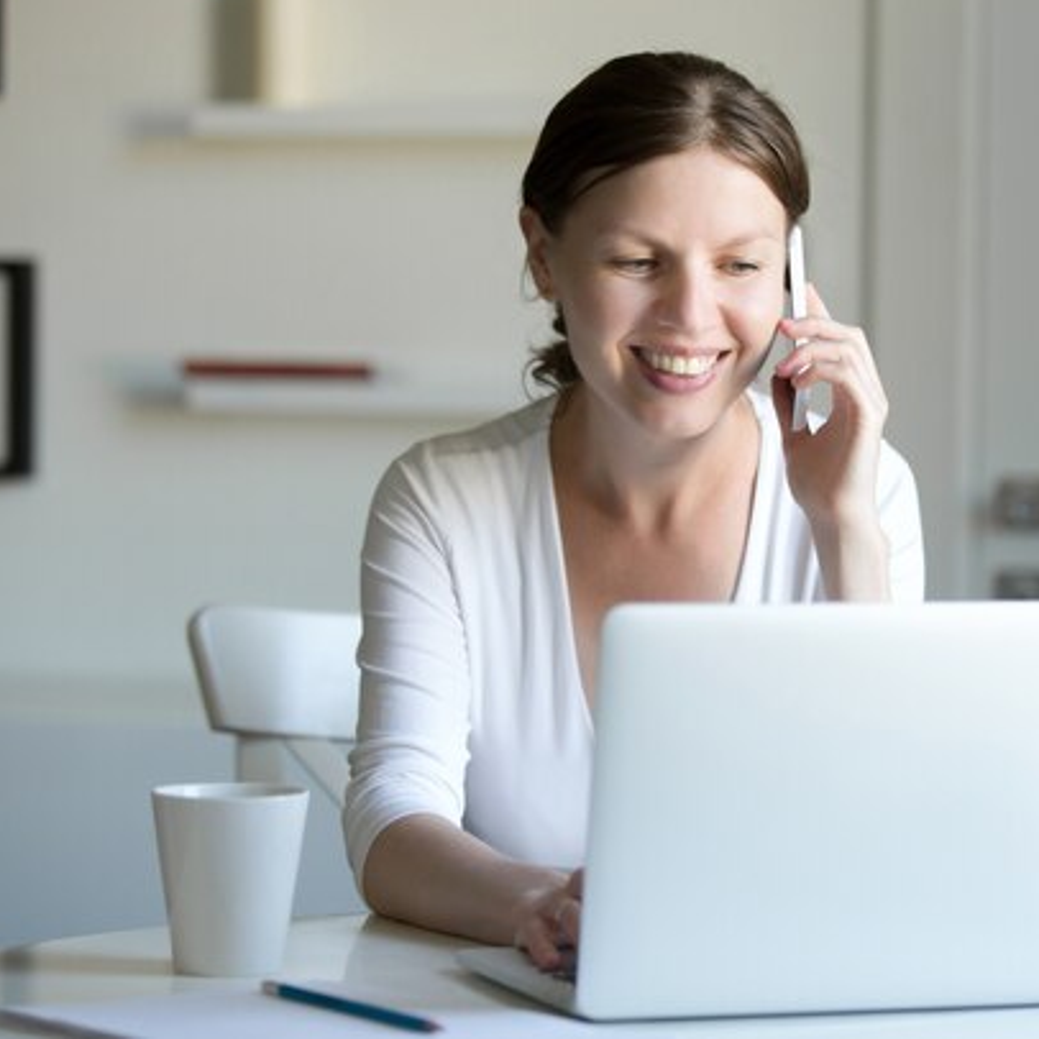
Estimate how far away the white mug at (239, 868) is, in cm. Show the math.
Edges: (229, 782), (229, 978)
Real size ~ 10.4 cm
Size in the image = 978 - 782 = 196 px
Focal length ~ 3760 px
Distance = focal length * real size / size in the image = 3760 * 10.4 / 196 = 199.5 cm
